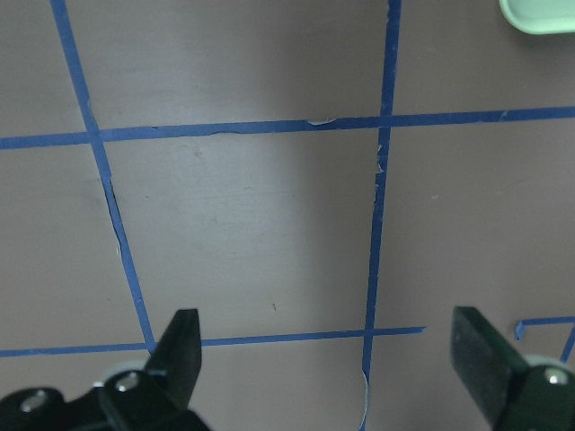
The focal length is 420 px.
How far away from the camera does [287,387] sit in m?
0.496

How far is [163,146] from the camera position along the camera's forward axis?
34.8 centimetres

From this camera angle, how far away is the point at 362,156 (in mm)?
361

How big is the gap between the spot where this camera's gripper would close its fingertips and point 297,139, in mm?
216

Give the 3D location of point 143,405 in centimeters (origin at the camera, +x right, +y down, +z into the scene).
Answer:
(-3.2, 4.1, 8.9)

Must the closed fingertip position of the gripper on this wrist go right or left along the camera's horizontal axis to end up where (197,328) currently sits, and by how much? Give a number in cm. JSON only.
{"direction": "left", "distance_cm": 4.4}

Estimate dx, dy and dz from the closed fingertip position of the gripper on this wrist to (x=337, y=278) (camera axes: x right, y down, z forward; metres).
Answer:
(0.031, 0.026, 0.262)

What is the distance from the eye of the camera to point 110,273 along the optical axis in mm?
405

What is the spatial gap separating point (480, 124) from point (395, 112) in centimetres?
7.4

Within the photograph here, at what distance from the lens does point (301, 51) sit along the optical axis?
31.8cm

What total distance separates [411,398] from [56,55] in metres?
0.514

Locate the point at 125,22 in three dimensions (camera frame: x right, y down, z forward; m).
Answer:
(-0.122, -0.138, 0.303)

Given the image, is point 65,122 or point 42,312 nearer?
point 65,122

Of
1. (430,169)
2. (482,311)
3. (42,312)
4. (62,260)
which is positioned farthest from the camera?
(482,311)

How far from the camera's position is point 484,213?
39.5cm

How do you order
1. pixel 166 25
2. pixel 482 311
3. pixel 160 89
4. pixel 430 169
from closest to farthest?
pixel 166 25 → pixel 160 89 → pixel 430 169 → pixel 482 311

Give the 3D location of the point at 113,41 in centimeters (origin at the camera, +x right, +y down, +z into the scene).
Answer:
(-13.3, -12.7, 30.8)

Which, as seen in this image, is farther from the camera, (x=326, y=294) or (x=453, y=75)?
(x=326, y=294)

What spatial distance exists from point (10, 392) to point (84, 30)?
16.43 inches

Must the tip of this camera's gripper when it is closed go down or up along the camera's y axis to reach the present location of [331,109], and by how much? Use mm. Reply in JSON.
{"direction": "up", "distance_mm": 123}

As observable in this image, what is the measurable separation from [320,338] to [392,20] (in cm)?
32.1

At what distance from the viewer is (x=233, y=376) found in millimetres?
483

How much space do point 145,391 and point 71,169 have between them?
311 mm

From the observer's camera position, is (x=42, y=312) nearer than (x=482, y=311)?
Yes

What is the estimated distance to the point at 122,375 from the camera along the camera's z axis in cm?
9.9

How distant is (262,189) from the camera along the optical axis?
0.370 metres

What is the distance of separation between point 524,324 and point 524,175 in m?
0.188
